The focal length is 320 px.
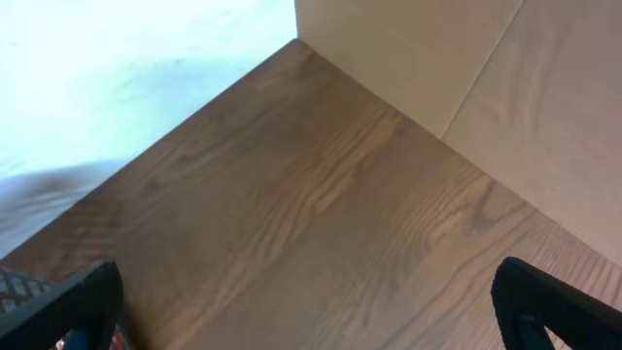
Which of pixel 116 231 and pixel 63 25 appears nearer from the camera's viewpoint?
pixel 63 25

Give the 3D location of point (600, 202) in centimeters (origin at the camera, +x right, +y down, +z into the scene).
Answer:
(42.2, 4.2, 45.1)

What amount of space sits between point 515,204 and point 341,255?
324 millimetres

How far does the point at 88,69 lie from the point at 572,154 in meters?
0.71

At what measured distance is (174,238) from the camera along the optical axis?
57.0 cm

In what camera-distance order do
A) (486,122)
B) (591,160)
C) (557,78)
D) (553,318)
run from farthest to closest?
(486,122)
(591,160)
(557,78)
(553,318)

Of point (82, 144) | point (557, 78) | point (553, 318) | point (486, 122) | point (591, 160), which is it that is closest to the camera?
point (553, 318)

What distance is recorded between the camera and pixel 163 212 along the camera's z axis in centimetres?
59.3

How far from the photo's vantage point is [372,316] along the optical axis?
496mm

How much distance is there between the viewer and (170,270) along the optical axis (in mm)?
546

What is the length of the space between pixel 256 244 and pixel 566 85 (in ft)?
1.64

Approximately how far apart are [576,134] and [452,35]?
0.21 m

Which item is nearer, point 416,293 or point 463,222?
point 416,293

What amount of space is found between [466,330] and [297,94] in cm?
53.3

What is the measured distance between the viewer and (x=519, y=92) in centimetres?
42.8

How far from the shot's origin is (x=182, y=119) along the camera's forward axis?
67.5 centimetres

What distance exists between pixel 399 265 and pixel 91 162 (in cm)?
58.6

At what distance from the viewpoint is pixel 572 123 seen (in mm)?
404

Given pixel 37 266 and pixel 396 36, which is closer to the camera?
pixel 396 36

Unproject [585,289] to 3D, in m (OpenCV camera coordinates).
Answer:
(0.437, 0.182, 0.493)

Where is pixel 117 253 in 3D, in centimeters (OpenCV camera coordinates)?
(-34.5, 14.4, 56.5)

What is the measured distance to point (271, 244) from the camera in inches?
21.85

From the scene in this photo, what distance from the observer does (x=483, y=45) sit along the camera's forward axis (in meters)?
0.42
